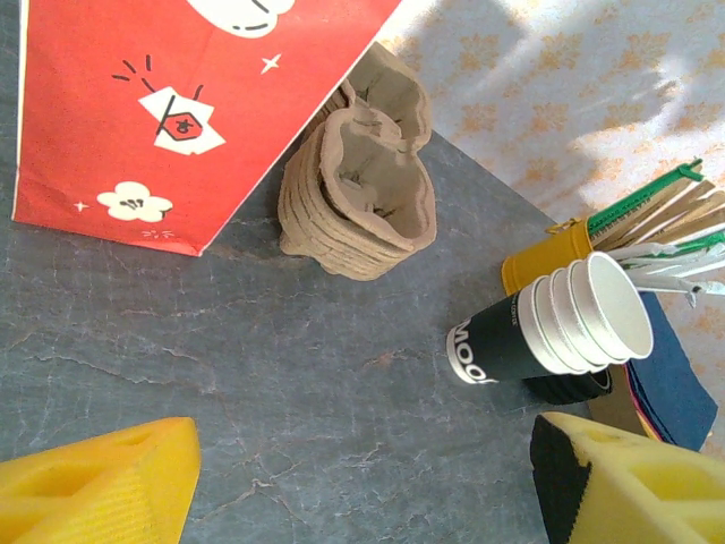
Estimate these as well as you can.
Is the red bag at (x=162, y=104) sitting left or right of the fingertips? It's left for the red bag at (x=162, y=104).
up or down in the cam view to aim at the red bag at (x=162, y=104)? Shift up, then it points at the red bag at (x=162, y=104).
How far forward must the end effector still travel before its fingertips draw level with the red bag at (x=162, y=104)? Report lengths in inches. Around 5.0 inches to go.
